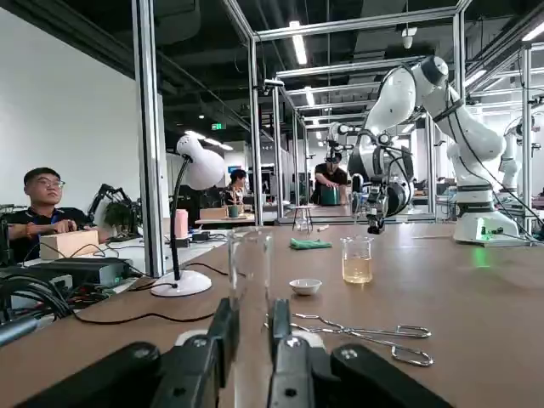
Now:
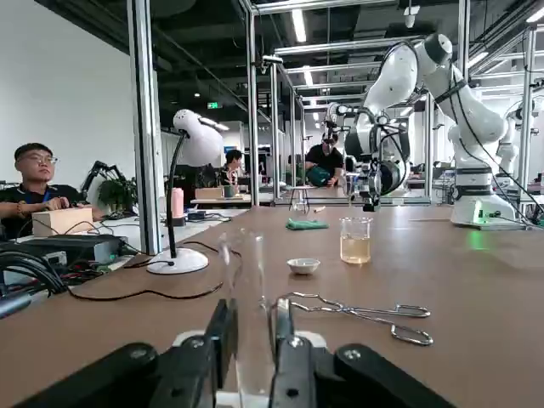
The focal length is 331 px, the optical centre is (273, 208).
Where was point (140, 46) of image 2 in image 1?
[145, 73]
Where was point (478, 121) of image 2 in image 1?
[477, 140]
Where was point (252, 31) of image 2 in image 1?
[254, 56]
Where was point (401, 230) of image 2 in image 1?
[404, 248]
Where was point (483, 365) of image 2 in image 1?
[483, 387]
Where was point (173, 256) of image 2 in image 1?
[177, 278]
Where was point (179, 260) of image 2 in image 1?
[183, 282]
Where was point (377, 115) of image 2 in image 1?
[379, 134]
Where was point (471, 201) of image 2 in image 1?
[473, 218]
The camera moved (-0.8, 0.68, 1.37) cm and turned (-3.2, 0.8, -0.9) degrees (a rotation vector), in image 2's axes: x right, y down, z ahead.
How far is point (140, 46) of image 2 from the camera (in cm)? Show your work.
In image 1: (145, 73)
Lens distortion: small
Without the rotation = (145, 73) rotated by (3.2, -0.8, 0.9) degrees = (139, 48)
Shift in y = 48 - 46 = 2 px, too small to triangulate
Depth ~ 80.0 cm
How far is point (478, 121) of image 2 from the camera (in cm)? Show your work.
In image 1: (477, 140)
Lens distortion: small
Without the rotation = (477, 140) rotated by (3.2, -0.8, 0.9) degrees = (474, 124)
Shift in x = 474 - 478 = -4 px, too small to triangulate
Depth ~ 109.8 cm
